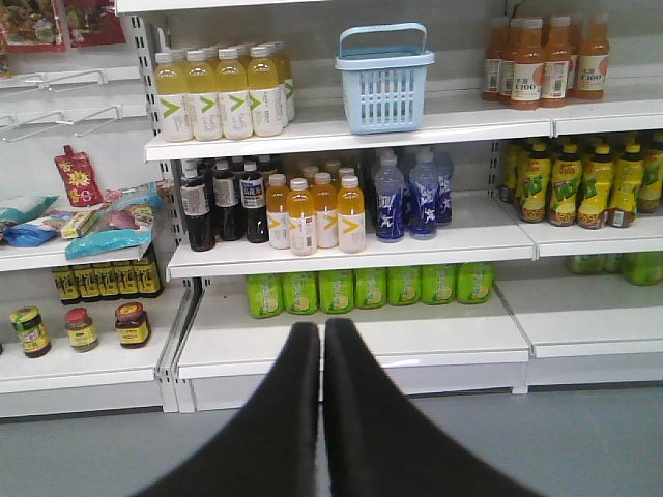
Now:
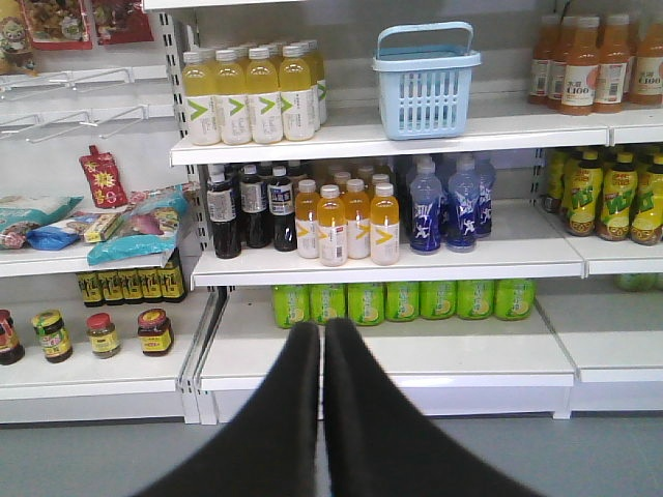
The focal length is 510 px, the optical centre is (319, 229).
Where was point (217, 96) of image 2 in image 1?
[188, 95]
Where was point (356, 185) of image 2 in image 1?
[324, 178]
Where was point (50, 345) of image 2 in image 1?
[29, 340]
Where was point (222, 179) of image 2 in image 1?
[195, 175]
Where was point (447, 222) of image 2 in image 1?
[409, 212]
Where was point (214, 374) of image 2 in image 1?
[191, 362]
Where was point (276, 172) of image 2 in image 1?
[247, 167]
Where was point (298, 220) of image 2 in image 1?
[270, 212]
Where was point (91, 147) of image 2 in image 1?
[66, 147]
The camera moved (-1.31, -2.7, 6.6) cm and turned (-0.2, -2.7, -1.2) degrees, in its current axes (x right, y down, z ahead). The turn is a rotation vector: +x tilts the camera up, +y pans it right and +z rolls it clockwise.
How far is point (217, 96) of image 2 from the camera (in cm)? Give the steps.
Match in image 1: (188, 95)
Lens distortion: small
Corrected for the turn = (188, 95) rotated by (0.2, 2.7, 1.2) degrees = (216, 92)
Disparity in y = 92 − 96 = -4 px, too small to triangulate
Estimated depth ≈ 95.3 cm
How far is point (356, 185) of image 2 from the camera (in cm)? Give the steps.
Match in image 1: (324, 178)
Lens distortion: small
Corrected for the turn = (324, 178) rotated by (0.2, 2.7, 1.2) degrees = (349, 176)
Disparity in y = 176 − 185 = -9 px, too small to triangulate
Estimated depth ≈ 107.2 cm
